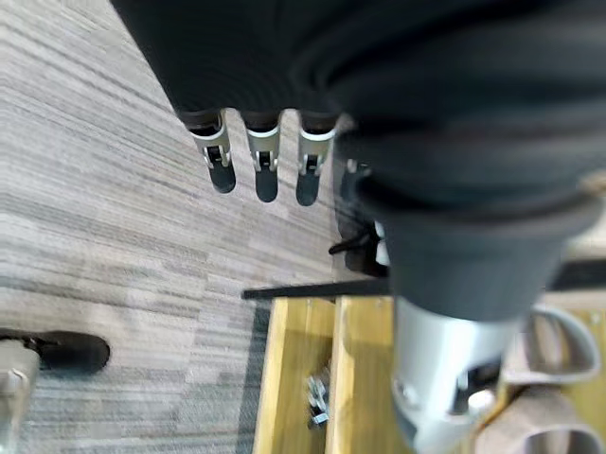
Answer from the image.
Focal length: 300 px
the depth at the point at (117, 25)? About 0.604 m.
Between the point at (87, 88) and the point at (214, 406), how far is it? About 0.675 m.
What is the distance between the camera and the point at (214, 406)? About 0.613 m.
